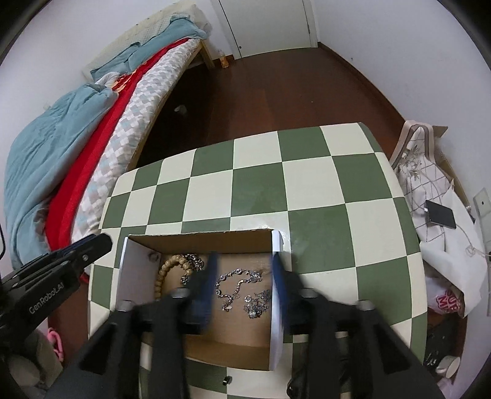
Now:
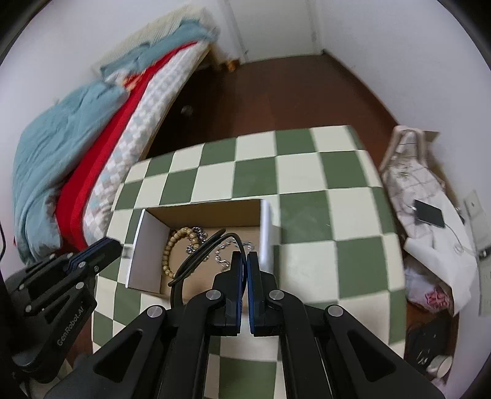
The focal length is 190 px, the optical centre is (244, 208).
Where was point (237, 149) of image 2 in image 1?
[234, 155]
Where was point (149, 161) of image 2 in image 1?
[136, 171]
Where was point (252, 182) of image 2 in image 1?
[255, 195]
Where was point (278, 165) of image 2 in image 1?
[284, 173]
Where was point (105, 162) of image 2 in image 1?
[91, 173]
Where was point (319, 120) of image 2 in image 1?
[322, 117]
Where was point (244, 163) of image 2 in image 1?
[244, 171]
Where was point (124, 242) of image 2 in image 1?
[114, 267]
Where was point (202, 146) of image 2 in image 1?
[193, 152]
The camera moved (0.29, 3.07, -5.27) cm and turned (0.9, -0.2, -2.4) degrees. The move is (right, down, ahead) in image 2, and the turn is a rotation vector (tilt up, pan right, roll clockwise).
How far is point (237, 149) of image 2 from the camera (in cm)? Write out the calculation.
Match in image 1: (234, 155)
Lens distortion: small
Corrected for the turn = (234, 155) rotated by (-0.9, 0.2, 2.4) degrees = (237, 158)
Shift in y = 158 − 149 = 9 px, too small to triangulate
Depth by eye ≈ 35.8 cm
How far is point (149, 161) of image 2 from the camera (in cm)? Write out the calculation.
Match in image 1: (136, 171)
Lens distortion: too large to triangulate
Depth by eye ≈ 42.6 cm
